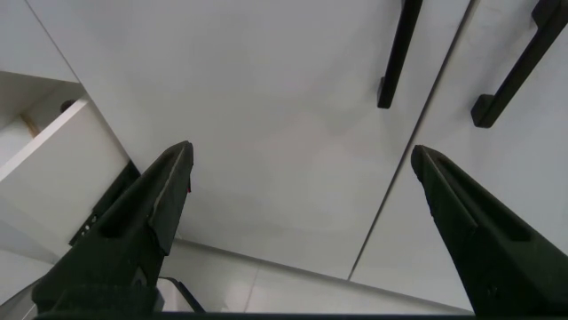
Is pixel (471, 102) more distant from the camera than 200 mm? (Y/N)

Y.

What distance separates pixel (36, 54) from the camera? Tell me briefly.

334 mm from the camera.

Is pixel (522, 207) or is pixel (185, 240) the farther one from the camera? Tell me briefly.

Pixel (185, 240) is further away.

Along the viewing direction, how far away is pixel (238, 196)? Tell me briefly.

It's about 446 mm away.

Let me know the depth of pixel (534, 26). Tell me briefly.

Estimated at 195 mm.

